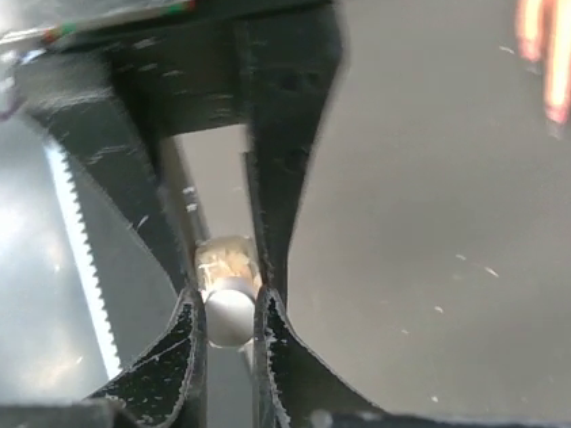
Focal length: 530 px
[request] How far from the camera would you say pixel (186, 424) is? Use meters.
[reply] 0.066 meters from the camera.
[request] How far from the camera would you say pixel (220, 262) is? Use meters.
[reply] 0.170 meters from the camera.
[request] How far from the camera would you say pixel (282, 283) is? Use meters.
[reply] 0.183 meters from the camera.
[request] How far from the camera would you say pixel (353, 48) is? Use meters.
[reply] 0.465 meters from the camera.
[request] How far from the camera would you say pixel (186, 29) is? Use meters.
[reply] 0.111 meters from the camera.
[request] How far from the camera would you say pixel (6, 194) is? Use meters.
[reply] 0.519 meters from the camera.
